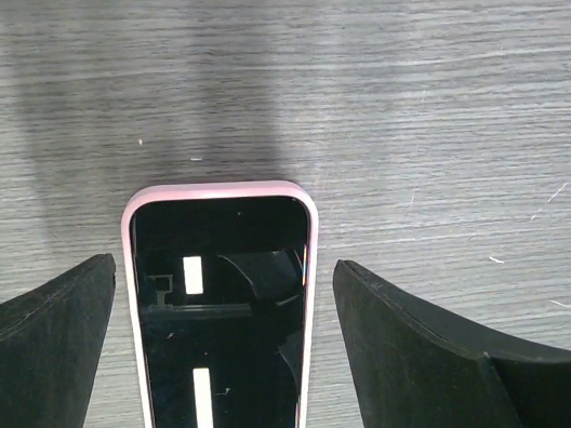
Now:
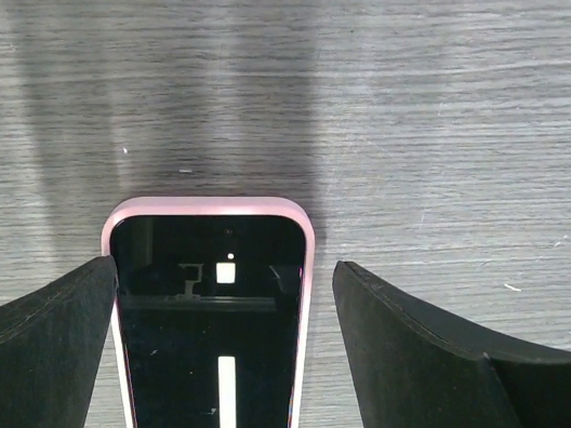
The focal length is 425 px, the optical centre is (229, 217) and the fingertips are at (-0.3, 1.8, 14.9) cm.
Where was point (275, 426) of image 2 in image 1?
[286, 402]
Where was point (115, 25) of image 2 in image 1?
[131, 26]
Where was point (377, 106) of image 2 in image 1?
[368, 94]
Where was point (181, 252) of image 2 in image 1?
[194, 235]
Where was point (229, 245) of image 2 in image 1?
[240, 227]
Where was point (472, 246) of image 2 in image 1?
[458, 222]
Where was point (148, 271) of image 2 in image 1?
[164, 256]
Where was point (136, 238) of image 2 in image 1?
[153, 223]
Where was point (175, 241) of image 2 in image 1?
[189, 225]
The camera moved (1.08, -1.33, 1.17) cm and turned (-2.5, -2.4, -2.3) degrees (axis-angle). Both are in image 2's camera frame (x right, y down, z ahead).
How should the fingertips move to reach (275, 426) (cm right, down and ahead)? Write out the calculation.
Same point in image 1: (286, 402)
Lens distortion: small
Corrected for the turn = (286, 402) rotated by (2.5, 2.4, 2.3) degrees = (296, 384)
Shift in y = 384 − 426 = -42 px
Pixels from centre = 384 − 217 = 167 px
Depth = (focal length × move down − pixels from centre × move ahead) / shift = (425 × (-1.33) − 167 × 1.17) / (-42) = (-565.25 − 195.39) / (-42) = -760.64 / (-42) = 18.1 cm
Right of the camera = (x − centre x) × depth / focal length = (275 − 229) × 18.1 / 425 = 2.0 cm
Down from the camera = (y − centre y) × depth / focal length = (426 − 217) × 18.1 / 425 = 8.9 cm
From the fingertips = (right, down, depth) − fingertips = (2.0, 8.9, 18.1) − (-0.3, 1.8, 14.9) = (2.3, 7.1, 3.2) cm
Is that point where the fingertips would close? no
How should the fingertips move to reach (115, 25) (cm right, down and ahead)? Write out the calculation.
Same point in image 1: (131, 26)
Lens distortion: small
Corrected for the turn = (131, 26) rotated by (2.5, 2.4, 2.3) degrees = (156, 1)
Shift in x = 156 − 115 = 41 px
Pixels from centre = 156 − 229 = -73 px
Depth = (focal length × move right − pixels from centre × move ahead) / shift = (425 × 1.08 − (-73) × 1.17) / 41 = (459 − (-85.41)) / 41 = 544.41 / 41 = 13.3 cm
Right of the camera = (x − centre x) × depth / focal length = (115 − 229) × 13.3 / 425 = -3.6 cm
Down from the camera = (y − centre y) × depth / focal length = (25 − 217) × 13.3 / 425 = -6.0 cm
From the fingertips = (right, down, depth) − fingertips = (-3.6, -6.0, 13.3) − (-0.3, 1.8, 14.9) = (-3.3, -7.8, -1.6) cm
Is that point where the fingertips would close? no
